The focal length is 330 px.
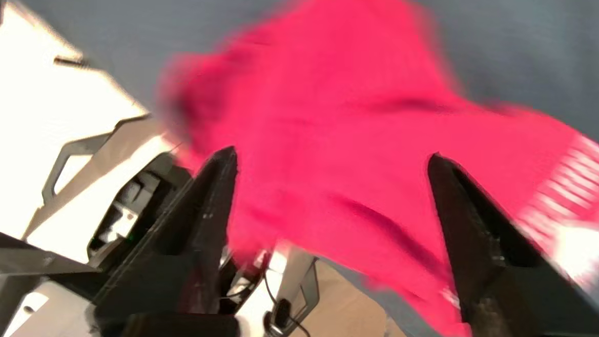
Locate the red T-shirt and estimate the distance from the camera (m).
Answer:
(345, 113), 0.212 m

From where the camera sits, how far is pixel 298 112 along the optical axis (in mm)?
215

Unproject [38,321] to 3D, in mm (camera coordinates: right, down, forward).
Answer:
(-253, 148, 320)

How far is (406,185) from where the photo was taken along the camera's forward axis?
0.209 m

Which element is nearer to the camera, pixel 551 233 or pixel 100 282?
pixel 551 233

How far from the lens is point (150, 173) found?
673 millimetres

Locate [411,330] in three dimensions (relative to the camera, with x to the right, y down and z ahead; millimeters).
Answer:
(104, 151, 305)

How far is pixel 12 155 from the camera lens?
2.898 feet

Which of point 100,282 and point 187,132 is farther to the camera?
point 100,282

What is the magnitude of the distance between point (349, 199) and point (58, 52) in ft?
2.878

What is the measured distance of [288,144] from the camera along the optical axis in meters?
0.218

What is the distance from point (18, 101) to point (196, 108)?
34.39 inches

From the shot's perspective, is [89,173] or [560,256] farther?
[89,173]

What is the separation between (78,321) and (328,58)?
349mm

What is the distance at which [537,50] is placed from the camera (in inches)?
8.28

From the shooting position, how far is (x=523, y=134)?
199 mm

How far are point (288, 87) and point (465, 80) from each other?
0.389 ft

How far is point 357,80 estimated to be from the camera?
8.26 inches
